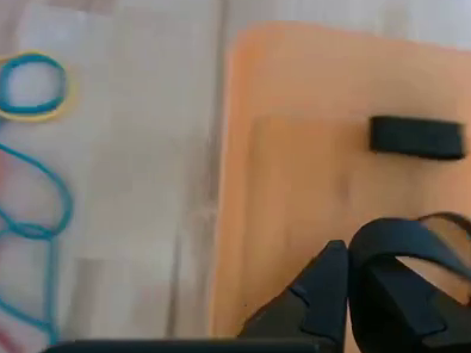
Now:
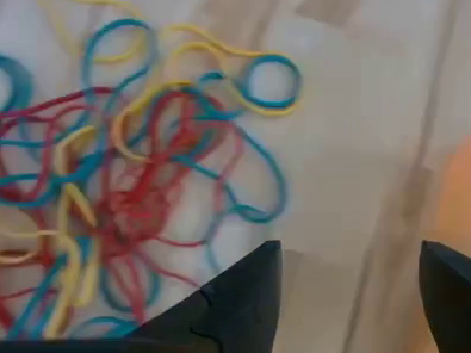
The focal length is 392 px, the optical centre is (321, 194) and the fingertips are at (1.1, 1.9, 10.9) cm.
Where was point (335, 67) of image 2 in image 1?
[104, 55]
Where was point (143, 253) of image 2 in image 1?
out of view
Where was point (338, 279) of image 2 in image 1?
[147, 277]
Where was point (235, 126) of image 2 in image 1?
out of view
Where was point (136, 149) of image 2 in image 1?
out of view
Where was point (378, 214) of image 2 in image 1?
[181, 197]
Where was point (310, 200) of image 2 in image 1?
[100, 201]
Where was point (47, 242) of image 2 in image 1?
out of view
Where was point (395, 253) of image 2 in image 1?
[205, 235]
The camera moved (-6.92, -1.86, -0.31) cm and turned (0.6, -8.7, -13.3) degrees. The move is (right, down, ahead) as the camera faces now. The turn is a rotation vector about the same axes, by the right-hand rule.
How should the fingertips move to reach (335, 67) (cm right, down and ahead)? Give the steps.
In image 1: (104, 55)
Lens distortion: small
Corrected for the turn = (104, 55) rotated by (-0.6, 8.7, 13.3) degrees = (210, 31)
Disparity in x = 210 − 335 = -125 px
Pixels from centre = 210 − 321 = -111 px
Depth = (focal length × move right − pixels from centre × move ahead) / disparity = (392 × (-6.92) − (-111) × (-0.31)) / (-125) = (-2712.64 − 34.41) / (-125) = -2747.05 / (-125) = 22.0 cm
Right of the camera = (x − centre x) × depth / focal length = (335 − 321) × 22.0 / 392 = 0.8 cm
Down from the camera = (y − centre y) × depth / focal length = (67 − 194) × 22.0 / 392 = -7.1 cm
From the fingertips = (right, down, depth) − fingertips = (0.8, -7.1, 22.0) − (1.1, 1.9, 10.9) = (-0.3, -9.0, 11.1) cm
Between the fingers? no
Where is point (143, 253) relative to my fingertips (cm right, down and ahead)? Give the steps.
In image 1: out of view, so can't triangulate
Estimated depth ≈ 18.7 cm
Right of the camera = (x − centre x) × depth / focal length = (143 − 321) × 18.7 / 392 = -8.5 cm
Down from the camera = (y − centre y) × depth / focal length = (253 − 194) × 18.7 / 392 = 2.8 cm
From the fingertips = (right, down, depth) − fingertips = (-8.5, 2.8, 18.7) − (1.1, 1.9, 10.9) = (-9.6, 0.9, 7.8) cm
Between the fingers? no
